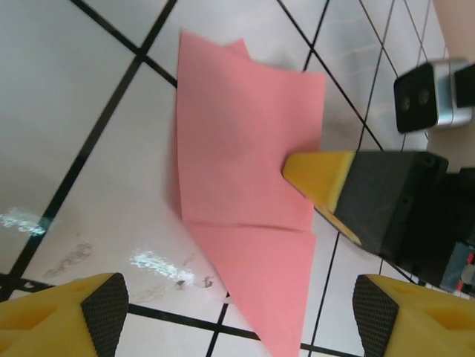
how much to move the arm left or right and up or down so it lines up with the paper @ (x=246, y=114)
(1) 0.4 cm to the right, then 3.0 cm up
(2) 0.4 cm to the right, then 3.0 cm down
1
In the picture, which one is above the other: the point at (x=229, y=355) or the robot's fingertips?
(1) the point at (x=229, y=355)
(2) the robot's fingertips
2
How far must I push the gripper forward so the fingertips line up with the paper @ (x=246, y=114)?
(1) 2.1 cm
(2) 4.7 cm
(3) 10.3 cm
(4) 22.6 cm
3
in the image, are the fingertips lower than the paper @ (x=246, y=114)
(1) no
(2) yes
2
